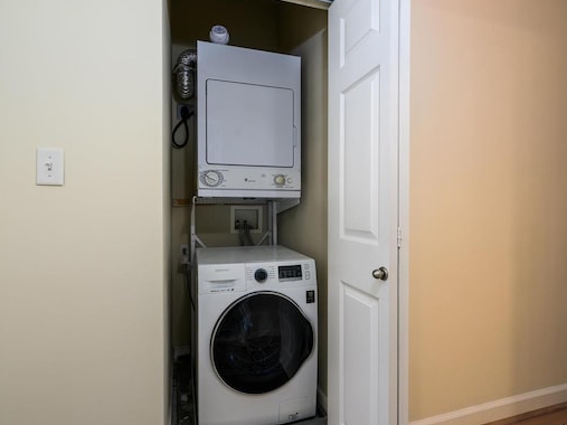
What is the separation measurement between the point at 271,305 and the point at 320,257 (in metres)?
0.39

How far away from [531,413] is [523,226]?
1.01 meters

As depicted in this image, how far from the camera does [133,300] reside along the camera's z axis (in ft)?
3.28

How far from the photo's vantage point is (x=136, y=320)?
1006 millimetres

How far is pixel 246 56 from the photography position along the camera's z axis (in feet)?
5.38

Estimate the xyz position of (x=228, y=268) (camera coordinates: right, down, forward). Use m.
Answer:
(-0.27, 0.27, 1.40)

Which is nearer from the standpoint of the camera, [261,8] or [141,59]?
[141,59]

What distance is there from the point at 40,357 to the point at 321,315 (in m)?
1.30

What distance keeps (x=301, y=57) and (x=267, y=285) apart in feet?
4.72

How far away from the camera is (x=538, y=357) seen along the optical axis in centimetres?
171

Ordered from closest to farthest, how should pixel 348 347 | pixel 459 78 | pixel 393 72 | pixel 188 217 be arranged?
pixel 393 72 → pixel 348 347 → pixel 459 78 → pixel 188 217

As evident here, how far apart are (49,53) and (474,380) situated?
229 cm

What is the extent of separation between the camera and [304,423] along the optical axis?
5.08 feet

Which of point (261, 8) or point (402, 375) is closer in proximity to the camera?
point (402, 375)

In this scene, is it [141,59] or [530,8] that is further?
[530,8]

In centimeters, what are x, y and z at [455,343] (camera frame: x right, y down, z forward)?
(84, 65, 151)

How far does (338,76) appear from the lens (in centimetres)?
128

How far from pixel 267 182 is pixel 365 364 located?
100 centimetres

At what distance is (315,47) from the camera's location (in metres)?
1.71

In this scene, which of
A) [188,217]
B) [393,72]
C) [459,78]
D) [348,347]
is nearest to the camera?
[393,72]

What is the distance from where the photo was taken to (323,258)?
1.63m

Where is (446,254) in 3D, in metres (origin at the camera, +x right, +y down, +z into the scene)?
(0.78, 0.20, 1.48)

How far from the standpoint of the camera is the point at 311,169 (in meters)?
1.76
